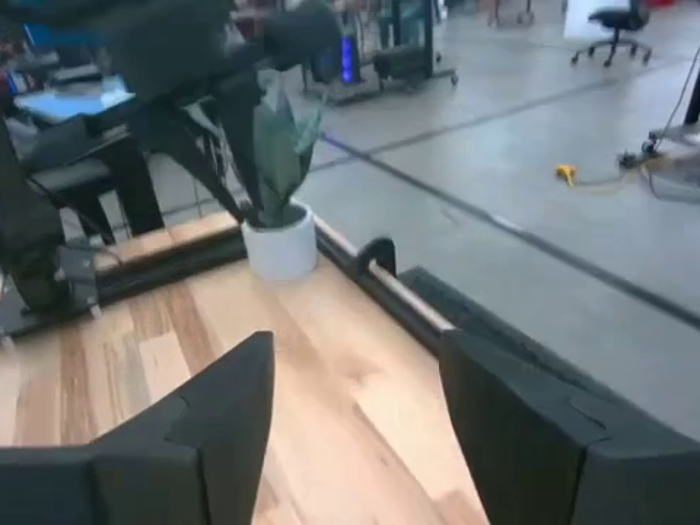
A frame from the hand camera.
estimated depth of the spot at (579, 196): 2.6m
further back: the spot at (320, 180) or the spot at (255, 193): the spot at (320, 180)
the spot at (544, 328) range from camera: 1.7m
